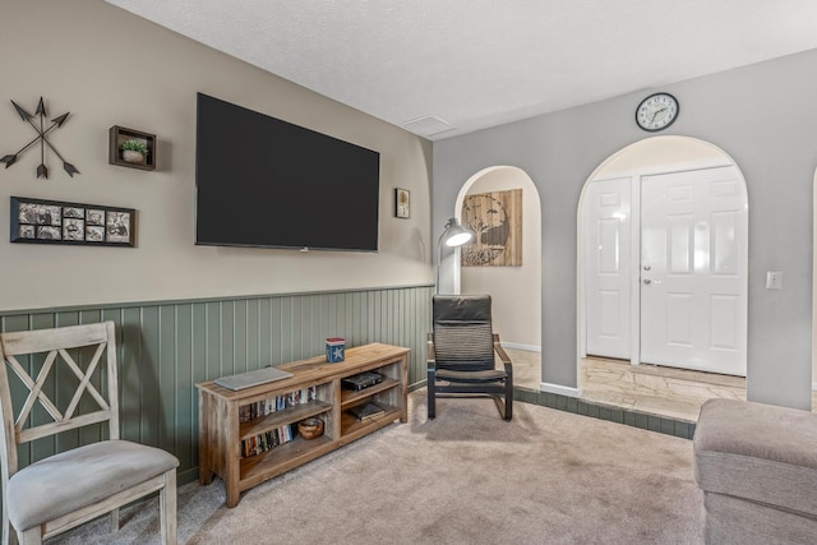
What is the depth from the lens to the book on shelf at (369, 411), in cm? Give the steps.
Edges: (349, 411), (385, 412)
Physical span across the view ≈ 26.2 cm
Span in pixels = √((385 − 349)² + (412 − 411)²) = 36 px
Focal length ≈ 410 px
Distance = focal length × physical span / span in pixels = 410 × 26.2 / 36 = 298.4 cm
